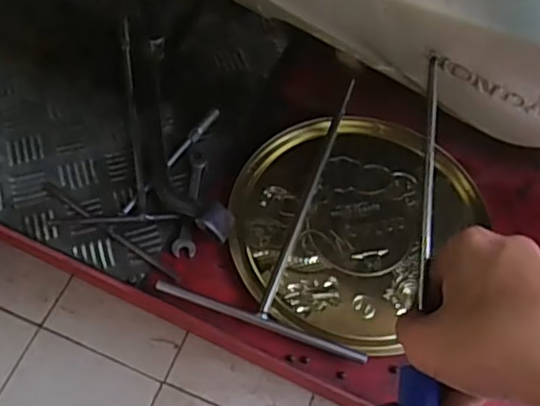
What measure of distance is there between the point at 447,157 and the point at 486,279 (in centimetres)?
41.7

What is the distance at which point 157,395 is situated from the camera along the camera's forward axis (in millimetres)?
859

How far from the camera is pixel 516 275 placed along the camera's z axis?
10.62 inches

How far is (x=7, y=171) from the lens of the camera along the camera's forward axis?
64.3 centimetres

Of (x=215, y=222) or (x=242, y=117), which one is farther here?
(x=242, y=117)

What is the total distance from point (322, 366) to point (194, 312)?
0.418 feet

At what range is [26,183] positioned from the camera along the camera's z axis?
2.088 ft

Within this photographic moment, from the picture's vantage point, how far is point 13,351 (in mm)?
875

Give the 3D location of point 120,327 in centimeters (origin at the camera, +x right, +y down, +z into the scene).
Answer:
(-22.0, 18.2, 90.4)

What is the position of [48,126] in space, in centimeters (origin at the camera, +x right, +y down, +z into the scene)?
(-24.5, -8.5, 67.9)

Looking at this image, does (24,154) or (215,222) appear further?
(24,154)

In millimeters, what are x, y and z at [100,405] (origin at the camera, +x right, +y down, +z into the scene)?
(-233, 279, 849)

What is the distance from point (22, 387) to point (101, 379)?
0.109m

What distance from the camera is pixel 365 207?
2.117 feet

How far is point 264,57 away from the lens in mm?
752

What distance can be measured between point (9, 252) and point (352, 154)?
0.564 m

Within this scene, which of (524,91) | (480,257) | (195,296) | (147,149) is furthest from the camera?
(147,149)

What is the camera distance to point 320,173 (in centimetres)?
65.0

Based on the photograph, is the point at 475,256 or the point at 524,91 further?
the point at 524,91

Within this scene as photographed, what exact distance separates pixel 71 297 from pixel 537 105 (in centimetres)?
73.0

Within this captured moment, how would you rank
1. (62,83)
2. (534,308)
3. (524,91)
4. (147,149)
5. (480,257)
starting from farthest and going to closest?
(62,83) → (147,149) → (524,91) → (480,257) → (534,308)

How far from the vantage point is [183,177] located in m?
0.648

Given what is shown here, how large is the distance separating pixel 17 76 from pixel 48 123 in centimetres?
8.9
